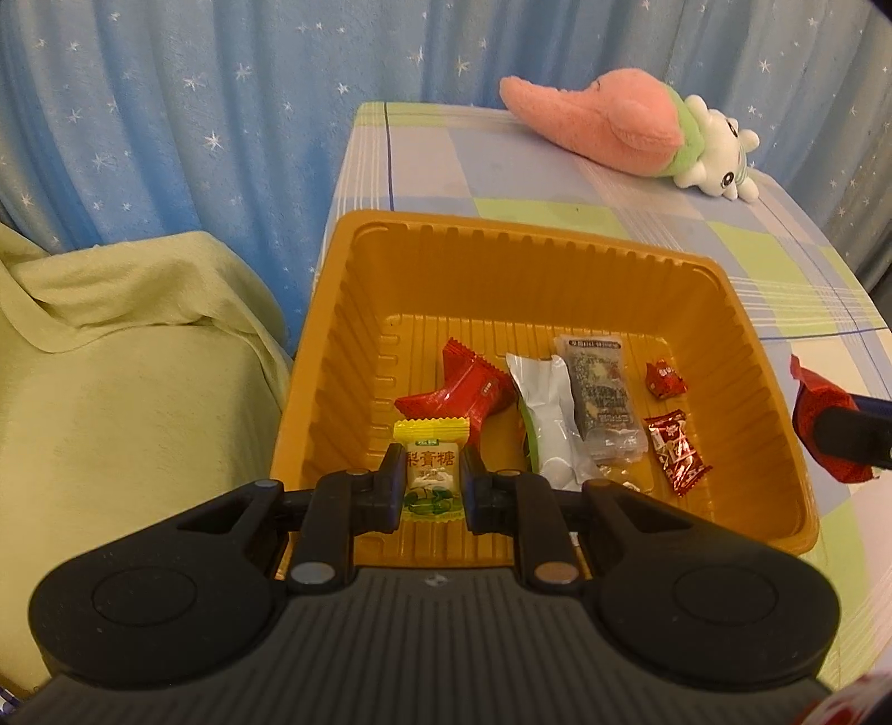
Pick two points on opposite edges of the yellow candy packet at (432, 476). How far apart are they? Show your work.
Physical size ≈ 4.0 cm
Edges: (431, 418), (434, 520)
Size in the image = √((434 − 431)² + (520 − 418)²) = 102 px
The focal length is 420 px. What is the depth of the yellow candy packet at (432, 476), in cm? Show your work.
Distance from the camera = focal length × physical size ÷ size in the image = 420 × 4.0 ÷ 102 = 16.5 cm
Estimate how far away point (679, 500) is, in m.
0.214
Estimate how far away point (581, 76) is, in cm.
56.4
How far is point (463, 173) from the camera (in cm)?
39.8
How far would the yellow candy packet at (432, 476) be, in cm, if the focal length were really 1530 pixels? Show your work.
Distance from the camera = focal length × physical size ÷ size in the image = 1530 × 4.0 ÷ 102 = 60.0 cm
